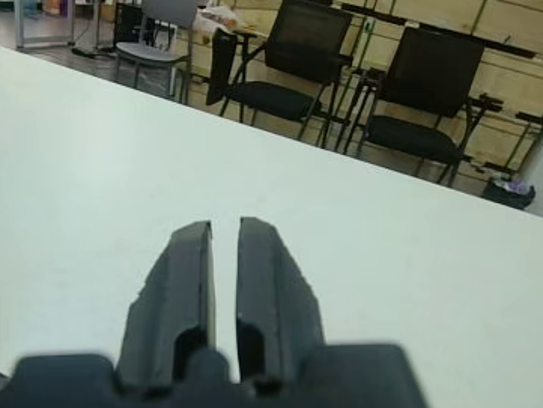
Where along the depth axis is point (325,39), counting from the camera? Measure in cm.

roughly 274.8 cm

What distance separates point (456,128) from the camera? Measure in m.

roughly 2.756 m

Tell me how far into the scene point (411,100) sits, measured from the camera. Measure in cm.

roughly 264.3 cm

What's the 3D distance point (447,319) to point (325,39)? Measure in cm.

roughly 263.0 cm

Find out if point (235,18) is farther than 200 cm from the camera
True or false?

true

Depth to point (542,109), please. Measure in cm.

roughly 273.3 cm

